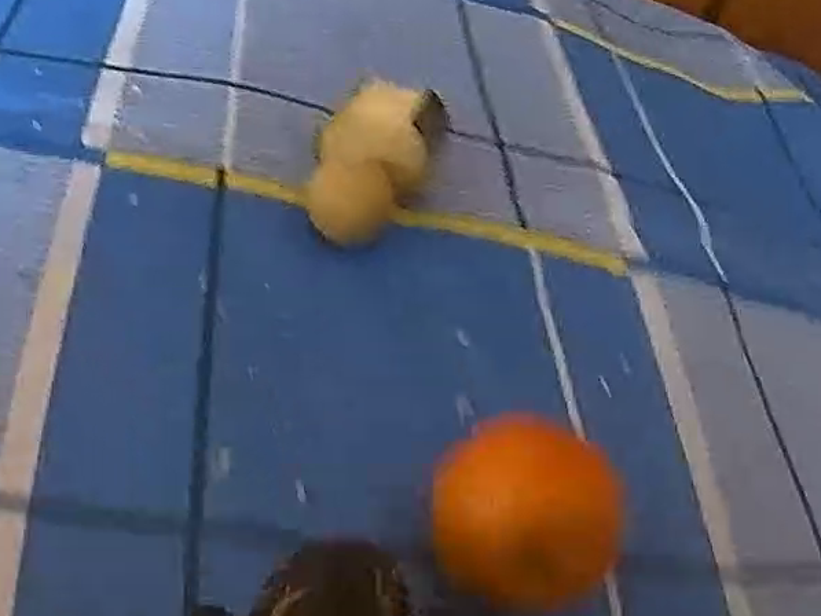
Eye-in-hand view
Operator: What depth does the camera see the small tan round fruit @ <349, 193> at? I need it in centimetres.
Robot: 22.1 centimetres from the camera.
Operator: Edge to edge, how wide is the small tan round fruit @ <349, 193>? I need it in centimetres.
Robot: I'd put it at 2.4 centimetres.
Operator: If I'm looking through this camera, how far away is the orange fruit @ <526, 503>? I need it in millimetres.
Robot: About 154 millimetres.
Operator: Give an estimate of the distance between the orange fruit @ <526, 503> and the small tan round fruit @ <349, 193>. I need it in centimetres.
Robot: Somewhere around 10.5 centimetres.
